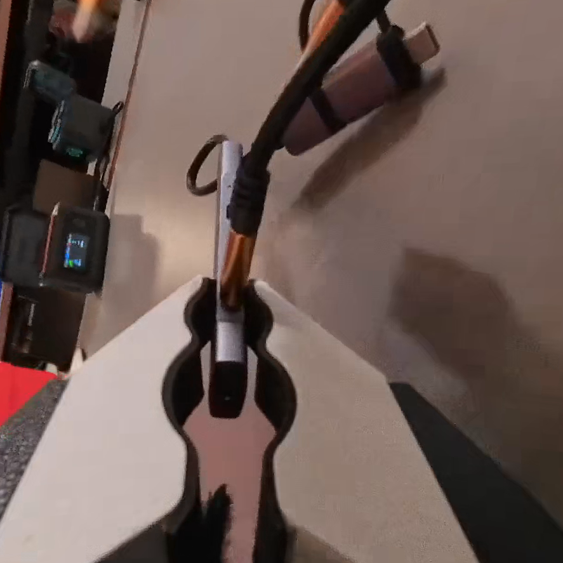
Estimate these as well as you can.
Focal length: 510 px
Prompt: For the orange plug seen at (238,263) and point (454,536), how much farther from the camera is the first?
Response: 4.7cm

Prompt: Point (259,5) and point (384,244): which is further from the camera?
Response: point (259,5)

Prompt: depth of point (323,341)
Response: 10.8cm

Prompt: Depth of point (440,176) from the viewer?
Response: 13.7cm

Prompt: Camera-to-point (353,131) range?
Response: 17.4cm

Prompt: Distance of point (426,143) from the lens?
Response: 14.4cm

